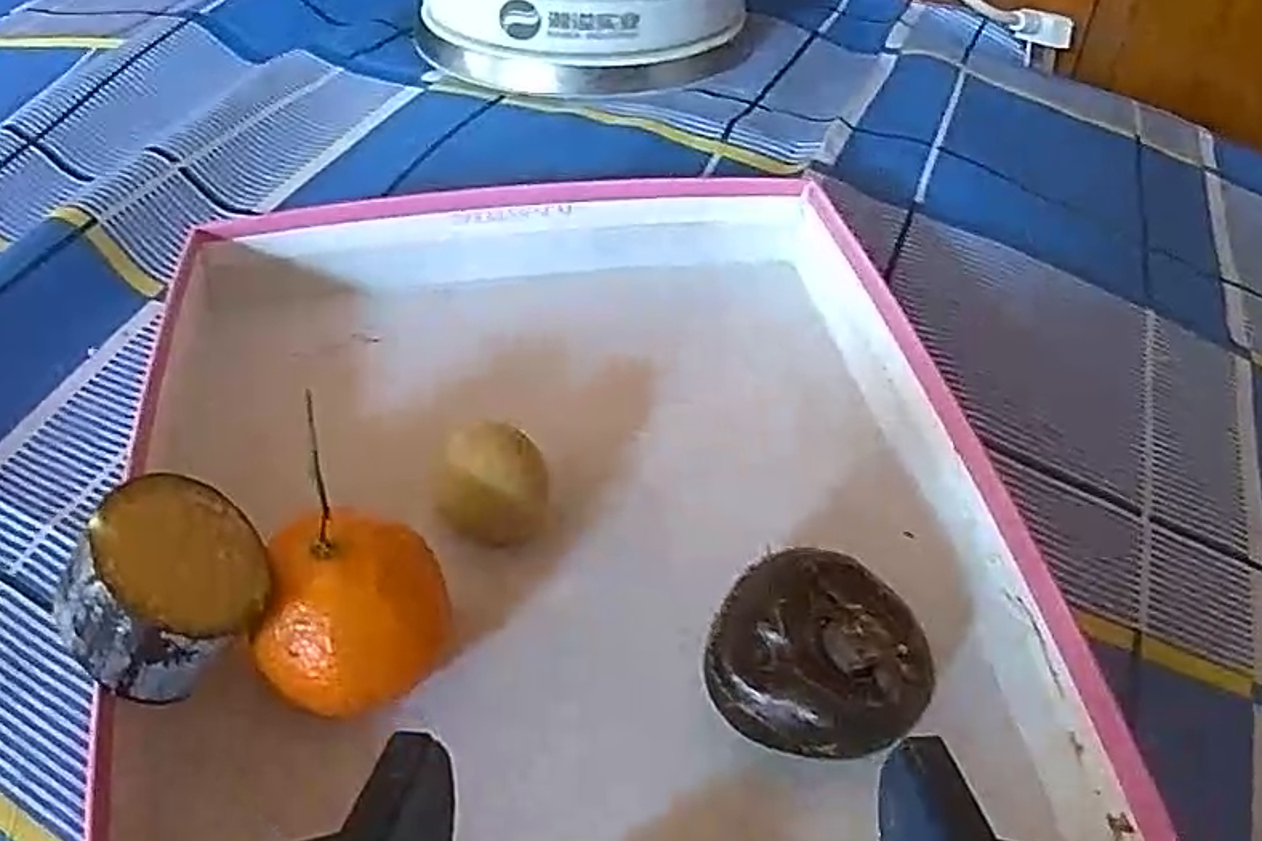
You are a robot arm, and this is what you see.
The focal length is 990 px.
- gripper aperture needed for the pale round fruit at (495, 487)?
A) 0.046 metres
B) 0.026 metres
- B) 0.026 metres
